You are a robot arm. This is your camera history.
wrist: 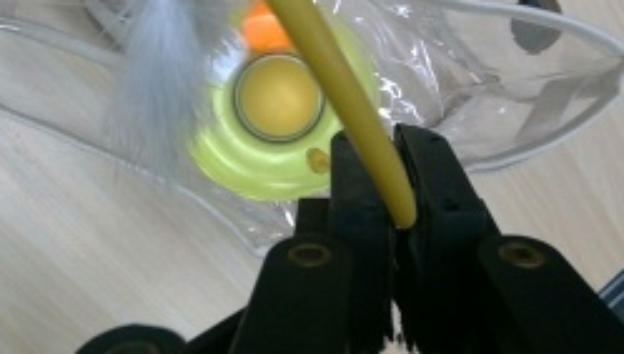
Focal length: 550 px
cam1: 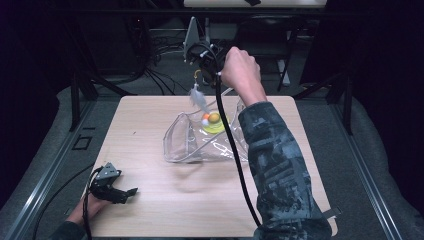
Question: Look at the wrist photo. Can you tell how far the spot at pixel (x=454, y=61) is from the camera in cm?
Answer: 43.0

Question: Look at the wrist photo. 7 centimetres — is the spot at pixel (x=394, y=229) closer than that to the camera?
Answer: No

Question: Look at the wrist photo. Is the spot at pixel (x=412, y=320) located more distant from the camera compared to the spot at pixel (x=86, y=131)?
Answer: No

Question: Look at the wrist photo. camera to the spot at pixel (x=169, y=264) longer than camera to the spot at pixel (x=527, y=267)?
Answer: Yes

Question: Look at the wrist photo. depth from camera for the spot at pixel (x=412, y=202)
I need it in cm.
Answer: 8.3

